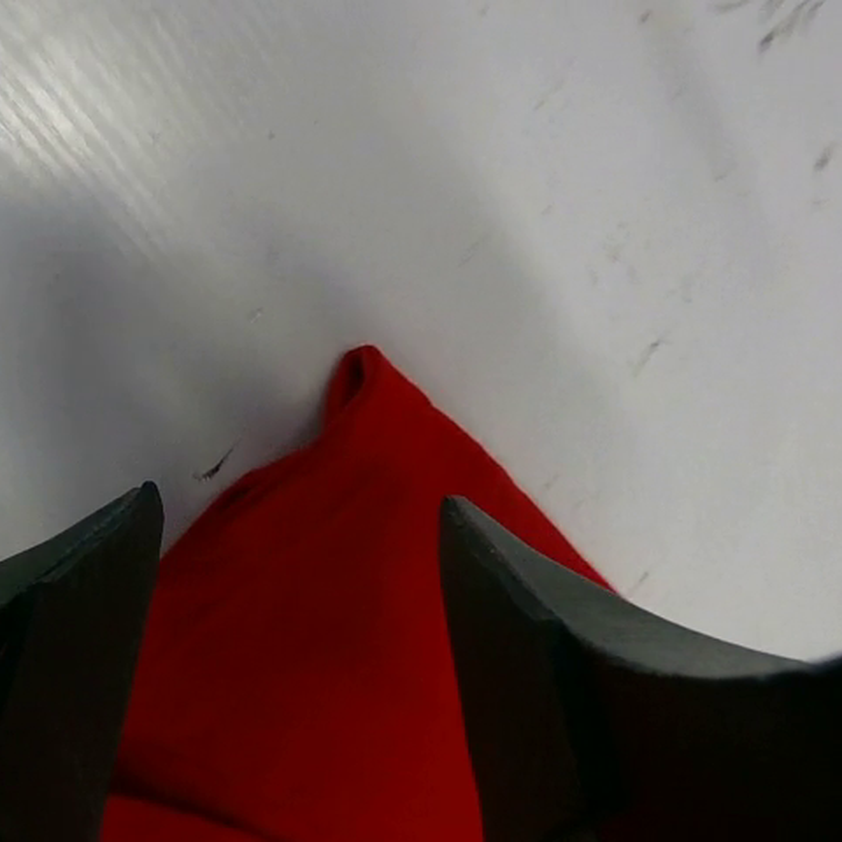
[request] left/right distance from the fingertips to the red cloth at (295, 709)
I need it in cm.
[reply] 0.3 cm left
